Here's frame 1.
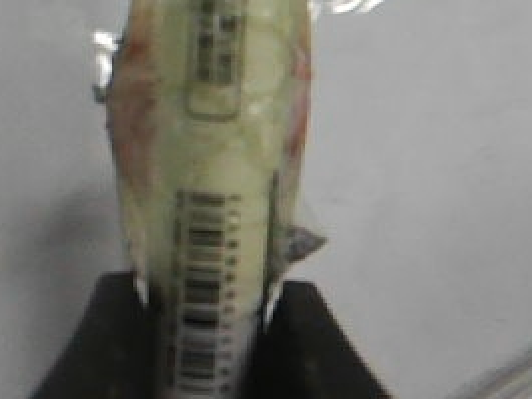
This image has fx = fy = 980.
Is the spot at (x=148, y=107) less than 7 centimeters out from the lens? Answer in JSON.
{"answer": false}
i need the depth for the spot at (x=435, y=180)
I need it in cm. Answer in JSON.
{"answer_cm": 19.4}
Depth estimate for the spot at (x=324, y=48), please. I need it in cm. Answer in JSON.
{"answer_cm": 17.8}
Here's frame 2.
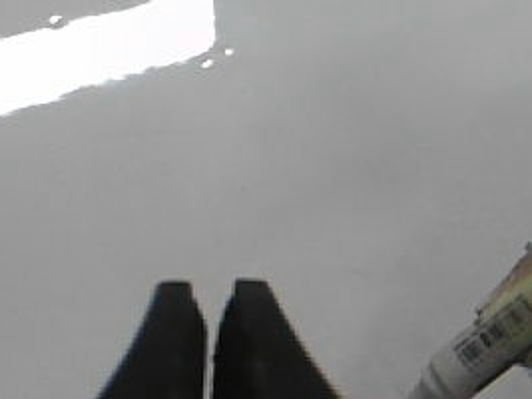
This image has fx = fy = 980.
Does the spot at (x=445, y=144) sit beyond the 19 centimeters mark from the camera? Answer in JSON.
{"answer": true}
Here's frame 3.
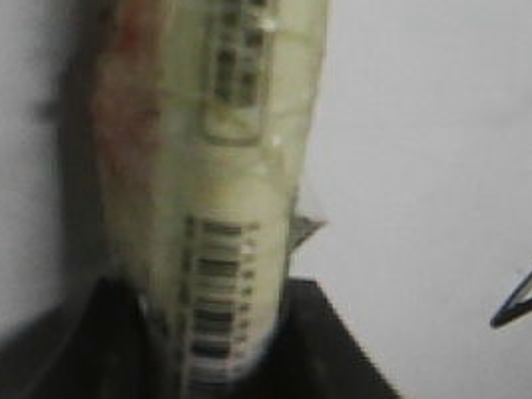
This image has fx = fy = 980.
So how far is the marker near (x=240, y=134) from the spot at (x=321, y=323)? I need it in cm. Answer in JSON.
{"answer_cm": 2.5}
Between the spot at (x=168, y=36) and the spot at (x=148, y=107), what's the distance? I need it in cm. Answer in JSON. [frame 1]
{"answer_cm": 0.8}
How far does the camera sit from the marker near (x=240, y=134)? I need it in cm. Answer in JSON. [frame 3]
{"answer_cm": 8.8}
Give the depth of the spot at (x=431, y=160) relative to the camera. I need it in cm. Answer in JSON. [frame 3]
{"answer_cm": 13.3}
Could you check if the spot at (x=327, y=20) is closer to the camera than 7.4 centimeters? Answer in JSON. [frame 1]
{"answer": false}
